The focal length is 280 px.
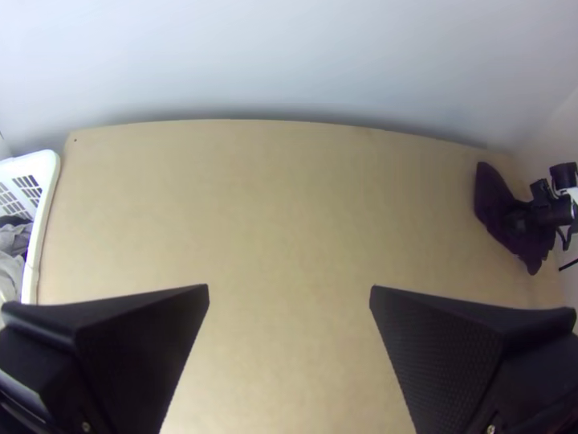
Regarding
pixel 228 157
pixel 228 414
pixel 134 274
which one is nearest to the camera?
pixel 228 414

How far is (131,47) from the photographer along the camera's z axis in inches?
15.27

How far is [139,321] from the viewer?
60 mm

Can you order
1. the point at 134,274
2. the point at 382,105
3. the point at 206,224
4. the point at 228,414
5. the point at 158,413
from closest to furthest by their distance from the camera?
1. the point at 158,413
2. the point at 228,414
3. the point at 134,274
4. the point at 206,224
5. the point at 382,105

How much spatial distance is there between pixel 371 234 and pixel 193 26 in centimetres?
47.5

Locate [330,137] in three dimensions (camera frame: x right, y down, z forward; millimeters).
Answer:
(79, -153, 512)

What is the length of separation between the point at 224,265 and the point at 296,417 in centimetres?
22.3

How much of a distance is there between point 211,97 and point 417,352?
584 millimetres

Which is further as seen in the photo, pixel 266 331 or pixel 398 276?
pixel 398 276

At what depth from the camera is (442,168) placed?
55.4cm

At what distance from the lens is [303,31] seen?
0.43 meters

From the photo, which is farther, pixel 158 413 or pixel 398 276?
pixel 398 276

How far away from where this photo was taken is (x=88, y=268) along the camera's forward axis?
0.31 meters

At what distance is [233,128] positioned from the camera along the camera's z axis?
47.1 cm

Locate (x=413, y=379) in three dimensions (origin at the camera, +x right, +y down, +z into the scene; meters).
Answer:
(0.039, 0.050, 0.069)

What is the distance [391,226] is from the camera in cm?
44.5

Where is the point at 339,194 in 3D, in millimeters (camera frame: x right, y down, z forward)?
(84, -36, 450)

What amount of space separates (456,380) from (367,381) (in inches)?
13.10

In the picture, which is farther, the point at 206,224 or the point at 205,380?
the point at 206,224

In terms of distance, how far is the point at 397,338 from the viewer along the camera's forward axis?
8.2 centimetres

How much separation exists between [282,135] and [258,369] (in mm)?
383

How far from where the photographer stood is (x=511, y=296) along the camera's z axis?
0.44m

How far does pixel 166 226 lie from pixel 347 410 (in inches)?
13.94
